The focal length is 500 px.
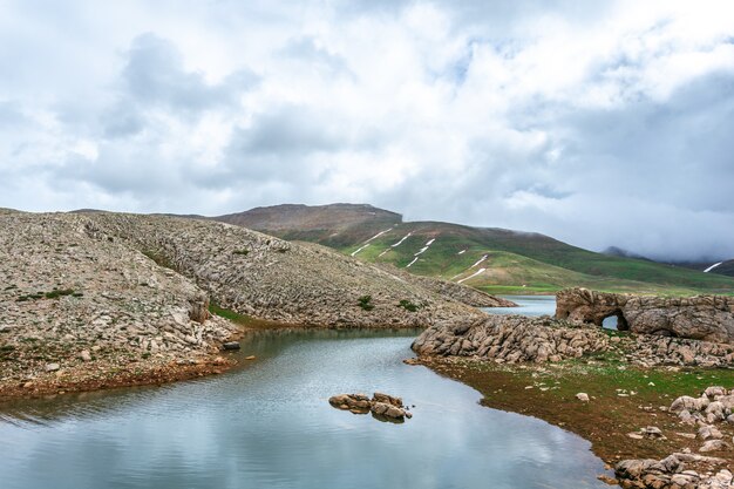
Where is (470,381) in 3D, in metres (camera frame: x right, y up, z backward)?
(9.04, -11.95, -43.38)

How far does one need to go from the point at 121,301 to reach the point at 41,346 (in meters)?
12.4

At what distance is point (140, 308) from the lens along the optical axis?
52.0 meters

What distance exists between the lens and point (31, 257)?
199 ft

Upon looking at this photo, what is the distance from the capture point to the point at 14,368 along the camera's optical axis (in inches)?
1435

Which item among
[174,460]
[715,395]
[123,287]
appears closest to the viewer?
[174,460]

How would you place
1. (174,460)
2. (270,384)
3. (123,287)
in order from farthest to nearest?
1. (123,287)
2. (270,384)
3. (174,460)

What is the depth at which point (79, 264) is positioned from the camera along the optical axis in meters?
61.0

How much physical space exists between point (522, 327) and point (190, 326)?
119ft

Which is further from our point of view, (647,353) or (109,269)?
(109,269)

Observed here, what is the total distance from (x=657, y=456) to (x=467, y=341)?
107 ft

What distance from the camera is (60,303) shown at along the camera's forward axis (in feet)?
159

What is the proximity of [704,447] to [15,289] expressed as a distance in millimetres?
58603

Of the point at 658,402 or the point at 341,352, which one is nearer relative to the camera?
the point at 658,402

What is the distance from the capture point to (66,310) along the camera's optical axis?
4750cm

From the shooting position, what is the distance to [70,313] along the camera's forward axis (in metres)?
47.0

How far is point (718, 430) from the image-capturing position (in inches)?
1048

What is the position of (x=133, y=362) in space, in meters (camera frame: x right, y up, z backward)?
(-19.50, -9.87, -41.53)

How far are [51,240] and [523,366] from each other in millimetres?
62295

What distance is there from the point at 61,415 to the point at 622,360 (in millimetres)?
45303

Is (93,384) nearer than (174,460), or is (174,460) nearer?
(174,460)

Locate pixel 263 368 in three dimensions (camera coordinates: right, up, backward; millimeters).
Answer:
(-9811, -11751, -47094)

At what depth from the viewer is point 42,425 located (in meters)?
28.0
